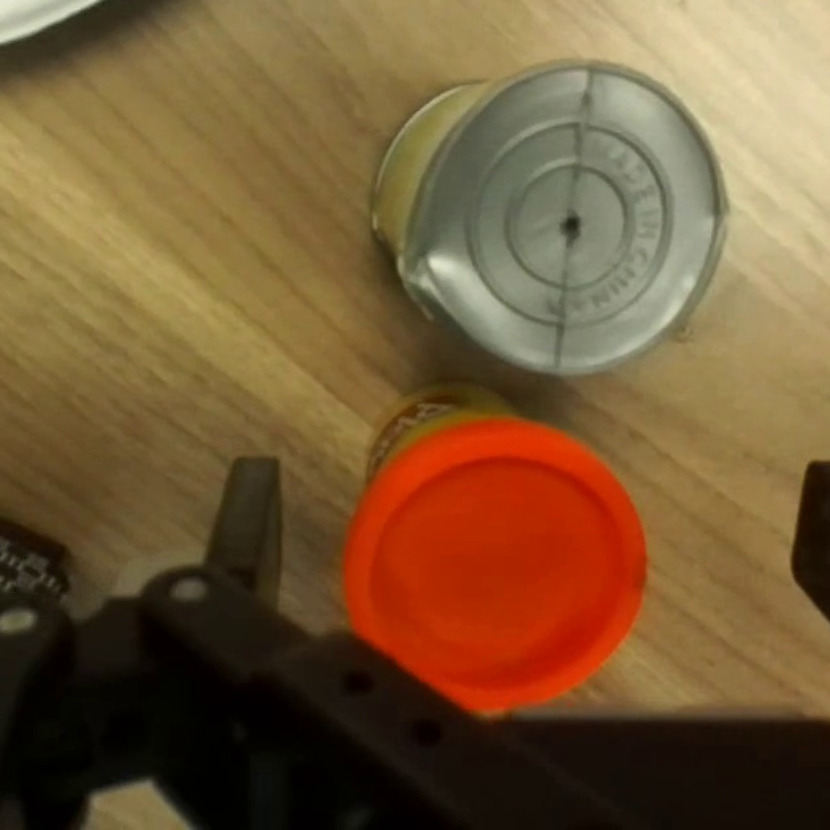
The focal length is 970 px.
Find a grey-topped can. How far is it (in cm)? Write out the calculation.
Position in the image: (546, 190)
Opposite edges: (395, 260), (721, 181)
Apparent span = √((721 − 395)² + (260 − 181)²) = 335 px
Real span ≈ 4.8 cm
Distance from the camera = focal length × real span / apparent span = 970 × 4.8 / 335 = 13.9 cm
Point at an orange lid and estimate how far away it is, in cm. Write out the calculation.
Position in the image: (493, 554)
Opposite edges: (376, 478), (620, 641)
Apparent span = √((620 − 376)² + (641 − 478)²) = 293 px
Real span ≈ 5.1 cm
Distance from the camera = focal length × real span / apparent span = 970 × 5.1 / 293 = 16.9 cm
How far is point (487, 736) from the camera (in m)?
0.084
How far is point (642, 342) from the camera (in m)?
0.144
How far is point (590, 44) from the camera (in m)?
0.194
